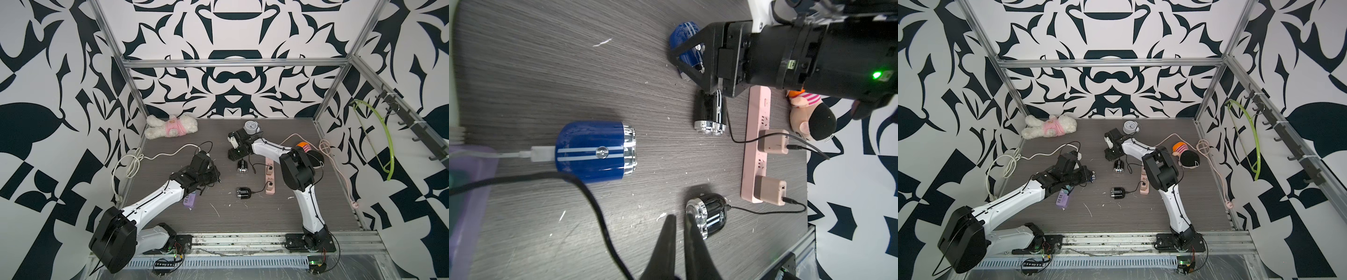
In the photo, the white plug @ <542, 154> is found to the left of the gripper.
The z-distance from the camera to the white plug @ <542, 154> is 133 mm.
